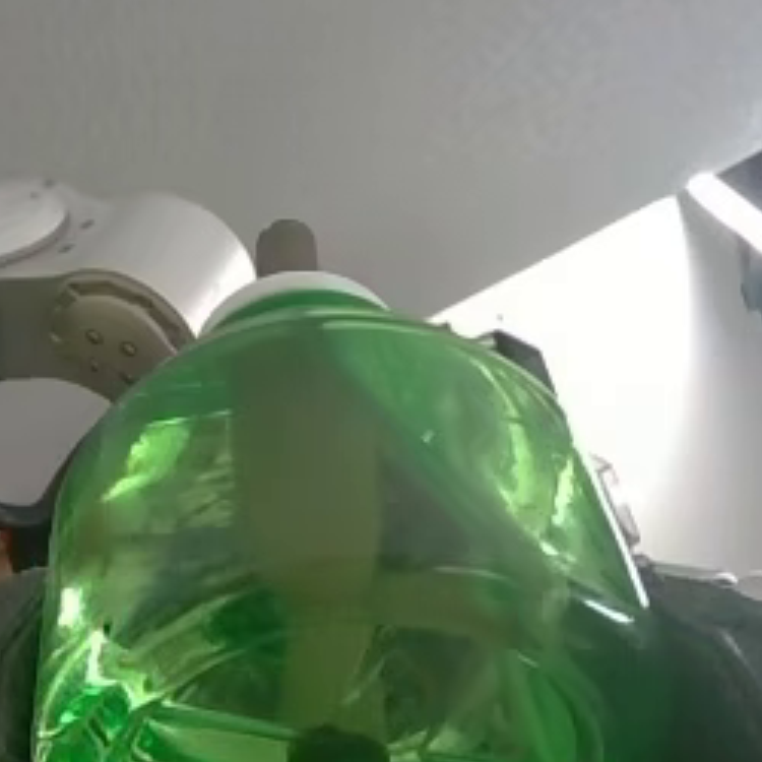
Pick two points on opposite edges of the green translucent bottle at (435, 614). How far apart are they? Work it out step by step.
Physical size ≈ 3.9 cm
Edge pixels: (47, 614), (647, 614)
Size in the image = 647 − 47 = 600 px
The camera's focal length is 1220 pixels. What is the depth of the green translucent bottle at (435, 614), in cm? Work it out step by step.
Depth = focal length × physical size / size in the image = 1220 × 3.9 / 600 = 7.9 cm
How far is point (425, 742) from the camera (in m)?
0.080
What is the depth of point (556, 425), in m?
0.092
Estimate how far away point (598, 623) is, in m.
0.075
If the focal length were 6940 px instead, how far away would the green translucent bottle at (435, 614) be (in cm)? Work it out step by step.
Depth = focal length × physical size / size in the image = 6940 × 3.9 / 600 = 45.1 cm
